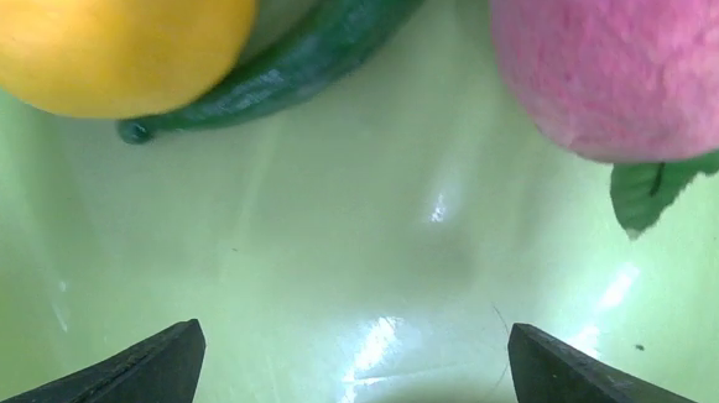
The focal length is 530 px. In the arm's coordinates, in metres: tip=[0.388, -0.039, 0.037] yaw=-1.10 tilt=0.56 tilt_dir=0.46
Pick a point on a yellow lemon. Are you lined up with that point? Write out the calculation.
Yellow lemon: at (82, 26)
Where the gripper would land: (354, 304)
Gap right in the image ≈ -0.047 m
Gap up in the image ≈ 0.075 m
Image right, in the arm's axes = (cos(yaw), sin(yaw)) = (cos(-1.10), sin(-1.10)) = (0.454, -0.891)
Image up, in the arm's axes = (-sin(yaw), cos(yaw)) = (0.891, 0.454)
Move = gap right * image right + gap up * image up = -0.047 * (0.454, -0.891) + 0.075 * (0.891, 0.454) = (0.045, 0.076) m
Goal = tip + move = (0.388, -0.039) + (0.045, 0.076) = (0.433, 0.037) m
Length of the move = sqrt(0.045^2 + 0.076^2) = 0.088 m
Lined up (within 0.02 m)? 0.088 >= 0.02, so no
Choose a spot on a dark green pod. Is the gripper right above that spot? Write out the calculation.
Dark green pod: at (317, 46)
Where the gripper would land: (354, 304)
Gap right in the image ≈ -0.009 m
Gap up in the image ≈ 0.075 m
Image right, in the arm's axes = (cos(yaw), sin(yaw)) = (cos(-1.10), sin(-1.10)) = (0.454, -0.891)
Image up, in the arm's axes = (-sin(yaw), cos(yaw)) = (0.891, 0.454)
Move = gap right * image right + gap up * image up = -0.009 * (0.454, -0.891) + 0.075 * (0.891, 0.454) = (0.063, 0.042) m
Goal = tip + move = (0.388, -0.039) + (0.063, 0.042) = (0.451, 0.003) m
Length of the move = sqrt(0.063^2 + 0.042^2) = 0.076 m
Lined up (within 0.02 m)? 0.076 >= 0.02, so no
